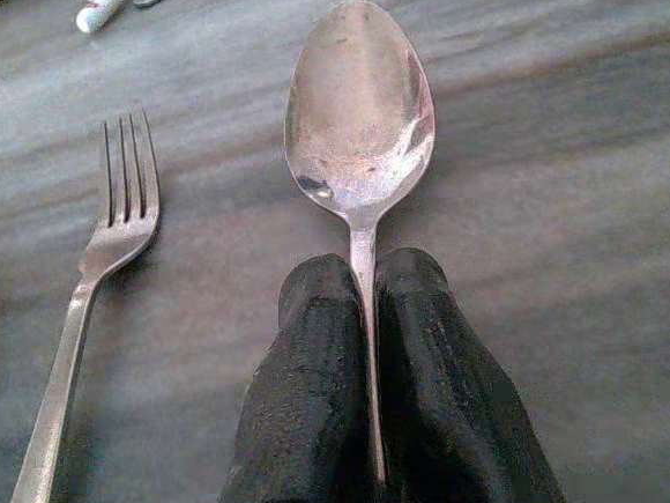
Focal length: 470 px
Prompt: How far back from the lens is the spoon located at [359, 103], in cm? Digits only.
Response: 12.3

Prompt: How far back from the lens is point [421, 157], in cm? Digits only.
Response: 11.9

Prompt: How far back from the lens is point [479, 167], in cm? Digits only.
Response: 11.3

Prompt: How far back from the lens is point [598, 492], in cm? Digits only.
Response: 6.9

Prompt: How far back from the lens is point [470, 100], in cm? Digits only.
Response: 12.7

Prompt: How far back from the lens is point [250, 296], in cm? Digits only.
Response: 10.7

